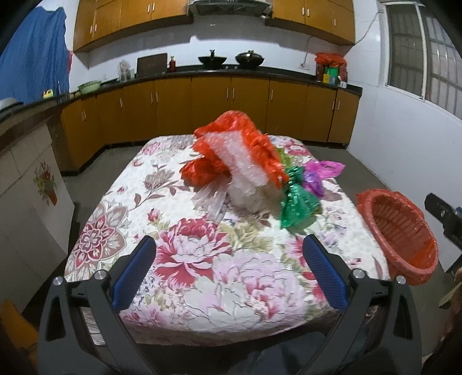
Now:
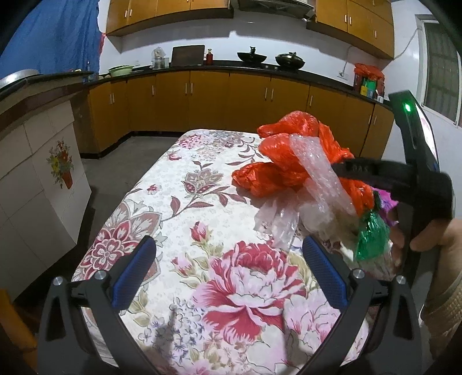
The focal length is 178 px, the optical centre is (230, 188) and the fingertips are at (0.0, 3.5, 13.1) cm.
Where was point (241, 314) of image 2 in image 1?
[180, 268]
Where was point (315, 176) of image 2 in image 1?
[231, 162]
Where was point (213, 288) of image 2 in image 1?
[161, 251]
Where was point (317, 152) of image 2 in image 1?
[237, 142]
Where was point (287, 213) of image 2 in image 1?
[217, 194]
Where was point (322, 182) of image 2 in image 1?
[238, 165]
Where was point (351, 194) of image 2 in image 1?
[266, 172]
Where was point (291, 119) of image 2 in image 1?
[221, 119]
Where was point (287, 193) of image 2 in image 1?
[220, 179]
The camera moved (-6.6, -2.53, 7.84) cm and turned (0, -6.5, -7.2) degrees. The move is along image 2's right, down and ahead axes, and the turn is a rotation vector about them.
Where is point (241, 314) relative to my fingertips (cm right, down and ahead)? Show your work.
Same point in image 1: (180, 268)
Lens distortion: too large to triangulate
Depth ≈ 14.2 cm
Right of the camera ≈ 1.2 cm
Down from the camera ≈ 12.3 cm
From the fingertips = (right, down, depth) - fingertips = (1.2, 12.3, 14.2) - (0.0, 3.5, 13.1) = (1.2, 8.8, 1.1) cm
Between the fingers? no
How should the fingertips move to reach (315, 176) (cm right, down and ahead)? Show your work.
Same point in image 1: (231, 162)
Lens distortion: too large to triangulate
Depth ≈ 19.5 cm
Right of the camera ≈ 10.2 cm
Down from the camera ≈ -1.4 cm
From the fingertips = (right, down, depth) - fingertips = (10.2, -1.4, 19.5) - (0.0, 3.5, 13.1) = (10.2, -4.9, 6.4) cm
Between the fingers? no
